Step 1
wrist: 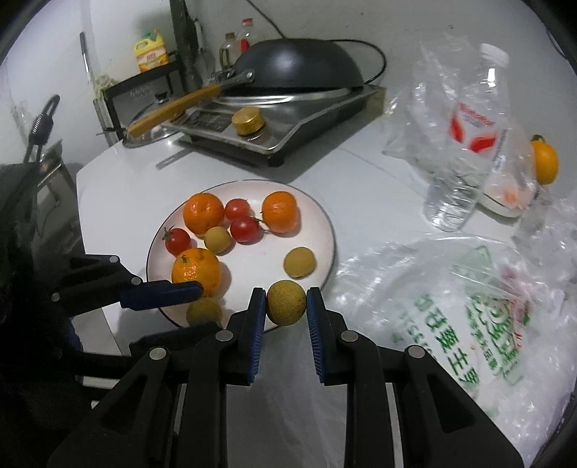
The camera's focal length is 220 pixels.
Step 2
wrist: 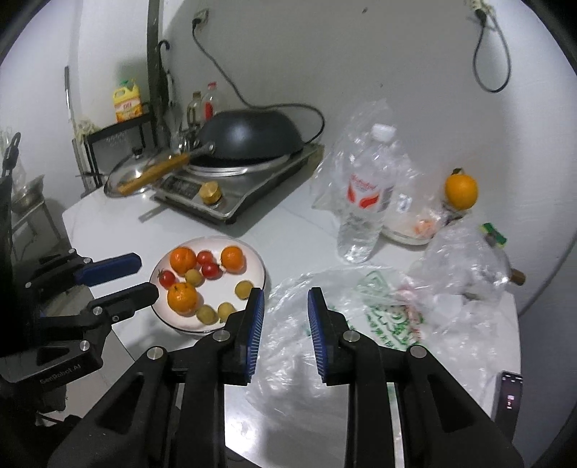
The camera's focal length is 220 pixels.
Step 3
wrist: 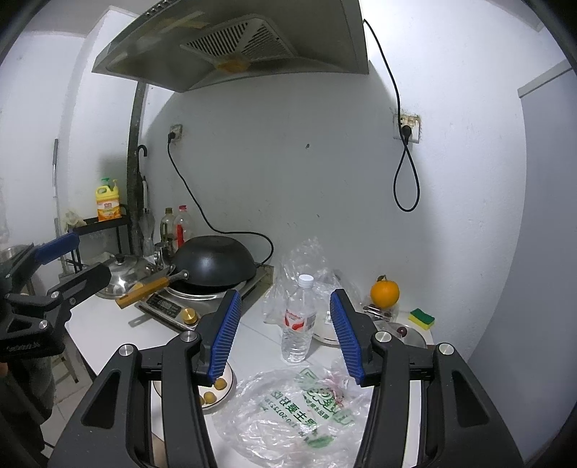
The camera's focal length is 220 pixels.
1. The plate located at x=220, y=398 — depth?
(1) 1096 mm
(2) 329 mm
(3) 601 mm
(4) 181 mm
(2)
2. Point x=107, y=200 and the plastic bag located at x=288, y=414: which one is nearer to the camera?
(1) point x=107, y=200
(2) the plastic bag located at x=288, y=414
(2)
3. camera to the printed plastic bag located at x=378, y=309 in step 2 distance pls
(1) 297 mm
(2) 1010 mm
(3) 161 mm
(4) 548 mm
(1)
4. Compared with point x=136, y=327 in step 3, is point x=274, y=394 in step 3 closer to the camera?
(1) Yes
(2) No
(1)
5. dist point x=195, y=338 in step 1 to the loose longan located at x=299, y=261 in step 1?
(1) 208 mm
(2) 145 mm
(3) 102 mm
(3)
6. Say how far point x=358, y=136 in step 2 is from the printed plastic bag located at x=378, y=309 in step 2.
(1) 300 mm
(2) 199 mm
(1)
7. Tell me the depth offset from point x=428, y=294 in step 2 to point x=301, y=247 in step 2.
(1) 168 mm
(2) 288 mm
(1)
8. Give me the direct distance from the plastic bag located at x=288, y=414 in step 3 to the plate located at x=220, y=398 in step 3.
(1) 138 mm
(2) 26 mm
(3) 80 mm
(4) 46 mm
(1)
